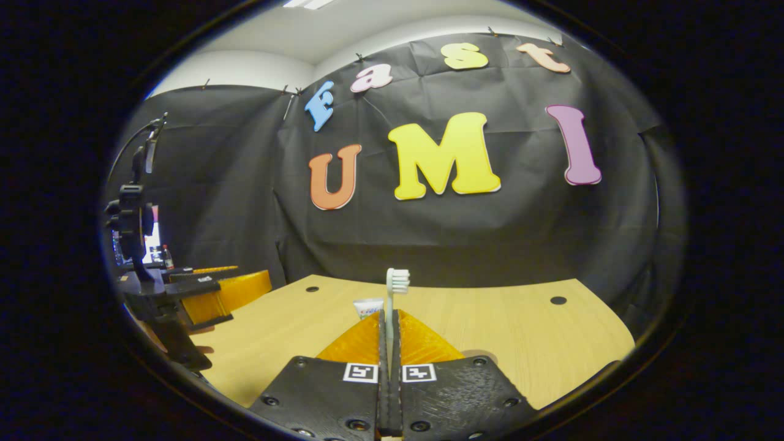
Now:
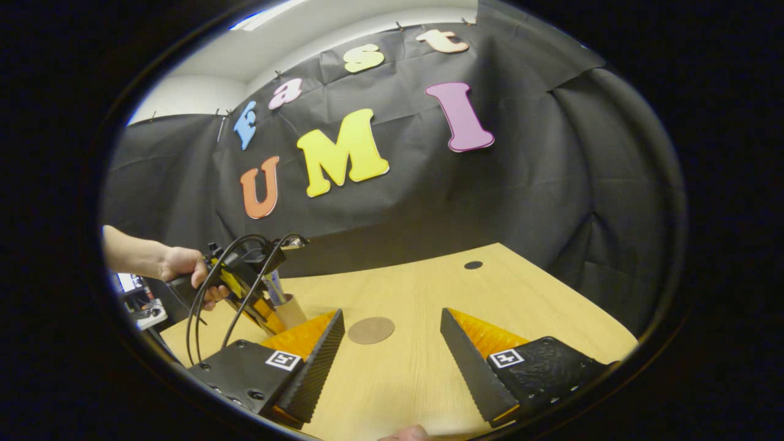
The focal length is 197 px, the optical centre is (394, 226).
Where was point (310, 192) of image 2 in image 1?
[398, 194]
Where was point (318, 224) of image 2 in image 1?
[404, 231]
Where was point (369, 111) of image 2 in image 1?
[481, 116]
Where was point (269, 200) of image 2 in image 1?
[343, 192]
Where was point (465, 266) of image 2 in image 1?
[551, 300]
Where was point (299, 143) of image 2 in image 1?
[391, 135]
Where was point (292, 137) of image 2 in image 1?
[381, 127]
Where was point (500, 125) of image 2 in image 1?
[604, 162]
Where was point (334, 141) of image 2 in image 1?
[437, 141]
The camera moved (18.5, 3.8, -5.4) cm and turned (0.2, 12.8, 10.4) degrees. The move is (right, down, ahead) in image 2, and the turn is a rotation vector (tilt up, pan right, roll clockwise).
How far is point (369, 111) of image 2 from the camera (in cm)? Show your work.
Same point in image 1: (481, 116)
Lens distortion: too large to triangulate
Depth: about 63.8 cm
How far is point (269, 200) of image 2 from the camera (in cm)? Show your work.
Same point in image 1: (343, 192)
Lens distortion: too large to triangulate
Depth: about 80.0 cm
